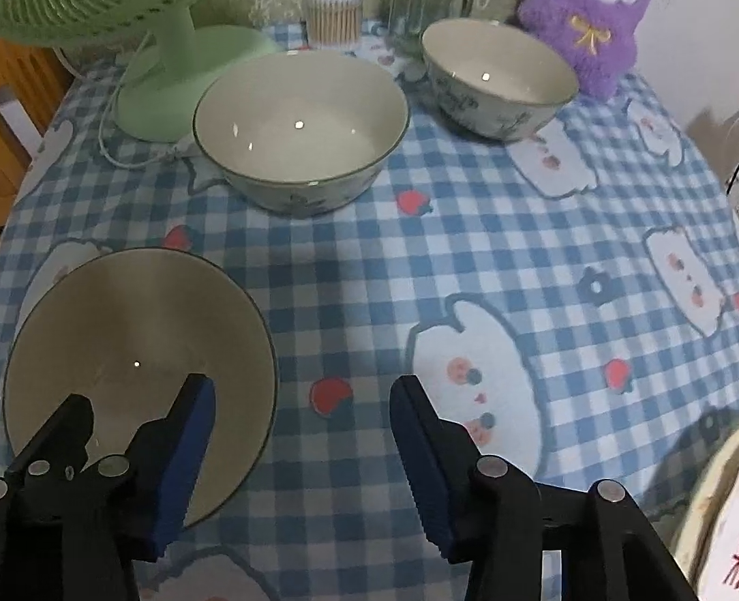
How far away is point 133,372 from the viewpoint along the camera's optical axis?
18.3 cm

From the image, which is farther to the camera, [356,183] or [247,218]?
[247,218]

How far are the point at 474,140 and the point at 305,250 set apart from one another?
0.562 feet

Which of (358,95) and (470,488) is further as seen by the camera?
(358,95)

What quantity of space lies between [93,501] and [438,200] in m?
0.268

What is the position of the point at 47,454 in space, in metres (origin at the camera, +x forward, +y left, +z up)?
(0.083, 0.084, -0.044)

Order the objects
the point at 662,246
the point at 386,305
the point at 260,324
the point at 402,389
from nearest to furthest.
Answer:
the point at 402,389 → the point at 260,324 → the point at 386,305 → the point at 662,246

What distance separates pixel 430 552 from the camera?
18.8 centimetres

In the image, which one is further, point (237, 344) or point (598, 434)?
point (598, 434)

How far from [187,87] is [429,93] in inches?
8.27

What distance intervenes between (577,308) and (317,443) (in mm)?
186

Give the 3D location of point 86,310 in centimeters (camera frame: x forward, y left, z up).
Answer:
(16.3, 13.0, -0.6)

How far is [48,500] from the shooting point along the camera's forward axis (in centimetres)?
5.8

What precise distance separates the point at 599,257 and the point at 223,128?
0.273m

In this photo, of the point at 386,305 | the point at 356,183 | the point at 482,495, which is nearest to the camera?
the point at 482,495

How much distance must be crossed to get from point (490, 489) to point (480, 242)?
0.218 meters

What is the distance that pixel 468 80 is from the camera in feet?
1.014

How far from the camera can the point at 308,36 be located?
358 millimetres

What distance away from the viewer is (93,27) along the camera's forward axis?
0.559 ft

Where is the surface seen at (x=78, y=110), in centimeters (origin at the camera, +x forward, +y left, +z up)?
(31.1, 28.2, 18.9)

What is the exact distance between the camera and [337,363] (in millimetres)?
229

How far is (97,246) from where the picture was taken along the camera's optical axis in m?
0.244

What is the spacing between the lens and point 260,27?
378 millimetres
